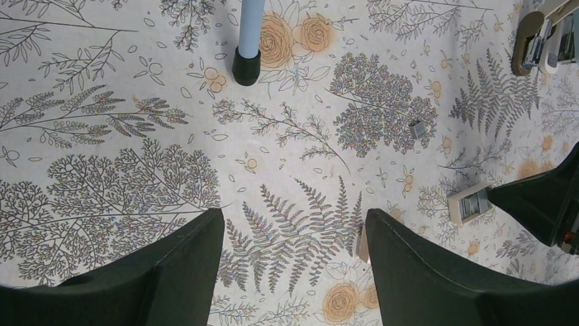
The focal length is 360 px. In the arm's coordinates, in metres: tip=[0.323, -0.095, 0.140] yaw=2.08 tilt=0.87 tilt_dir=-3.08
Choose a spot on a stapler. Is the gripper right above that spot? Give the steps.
Stapler: pixel (558, 36)
Going straight down, the gripper lands at: (217, 174)
Offset right in the image ≈ 0.380 m
Offset up in the image ≈ 0.138 m
Image right, in the arm's axes = (cos(yaw), sin(yaw)) = (cos(2.08), sin(2.08)) = (-0.487, 0.873)
Image up, in the arm's axes = (-sin(yaw), cos(yaw)) = (-0.873, -0.487)
Move = offset right × image right + offset up × image up = 0.380 × (-0.487, 0.873) + 0.138 × (-0.873, -0.487) = (-0.306, 0.265) m
Goal = tip + move = (0.323, -0.095) + (-0.306, 0.265) = (0.017, 0.170) m
Distance to move = √((-0.306)² + 0.265²) = 0.405 m
Lined up (within 0.02 m)? 0.405 ≥ 0.02, so no
